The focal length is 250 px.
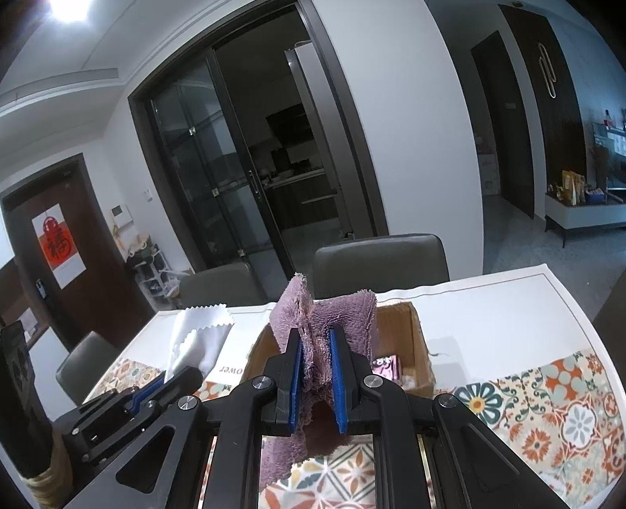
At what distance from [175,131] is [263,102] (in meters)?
2.004

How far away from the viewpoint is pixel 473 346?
1.169 feet

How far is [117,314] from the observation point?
1.558 metres

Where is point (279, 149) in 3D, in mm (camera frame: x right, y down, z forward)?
(-508, -1596, 3486)

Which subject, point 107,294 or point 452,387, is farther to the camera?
point 107,294

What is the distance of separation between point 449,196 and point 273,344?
4.004 feet

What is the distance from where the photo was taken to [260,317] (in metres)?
0.674

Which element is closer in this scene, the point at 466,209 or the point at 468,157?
the point at 468,157

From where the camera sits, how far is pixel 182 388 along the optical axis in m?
0.126

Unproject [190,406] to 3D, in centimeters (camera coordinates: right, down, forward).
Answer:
(-3.9, 4.7, 5.9)

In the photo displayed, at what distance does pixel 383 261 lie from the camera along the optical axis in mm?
620

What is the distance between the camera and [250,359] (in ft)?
1.022

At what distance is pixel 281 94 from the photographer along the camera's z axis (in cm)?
289.0

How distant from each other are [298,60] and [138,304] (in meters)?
2.313

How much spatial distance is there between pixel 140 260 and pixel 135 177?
2.353 feet

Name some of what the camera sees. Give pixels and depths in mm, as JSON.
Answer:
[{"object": "fluffy purple towel", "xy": [332, 318], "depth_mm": 134}, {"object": "white cloth", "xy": [200, 342], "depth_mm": 160}]

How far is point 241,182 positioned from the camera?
1564 millimetres

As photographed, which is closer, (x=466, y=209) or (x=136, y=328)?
(x=466, y=209)
